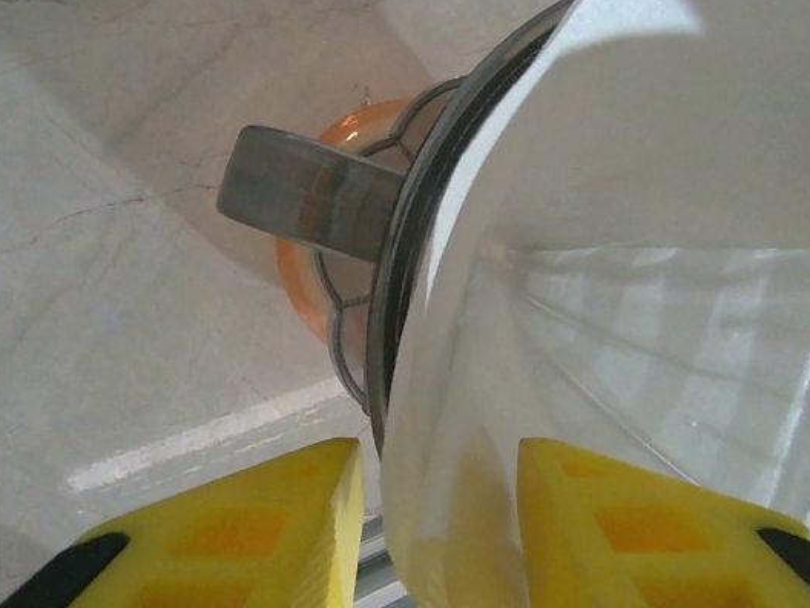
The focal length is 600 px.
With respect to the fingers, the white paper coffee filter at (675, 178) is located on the right.
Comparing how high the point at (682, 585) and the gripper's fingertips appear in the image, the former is lower.
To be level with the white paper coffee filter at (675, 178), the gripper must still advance 4.5 centimetres.
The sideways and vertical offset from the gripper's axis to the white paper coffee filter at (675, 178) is 4.7 centimetres right and 3.1 centimetres up.
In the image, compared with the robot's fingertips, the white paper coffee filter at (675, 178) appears higher.
